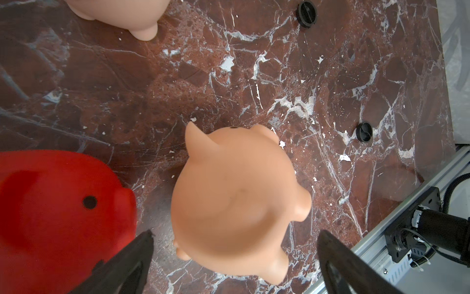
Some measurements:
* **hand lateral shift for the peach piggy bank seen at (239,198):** 0.003 m to the right.
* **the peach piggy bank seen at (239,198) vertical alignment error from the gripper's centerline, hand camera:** 0.012 m up.
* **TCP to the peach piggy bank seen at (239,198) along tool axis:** 0.018 m.
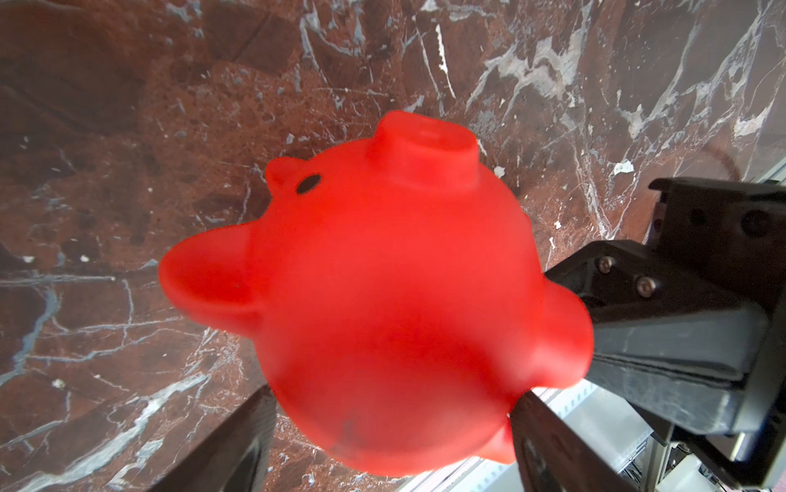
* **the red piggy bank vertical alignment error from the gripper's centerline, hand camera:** 0.049 m up.
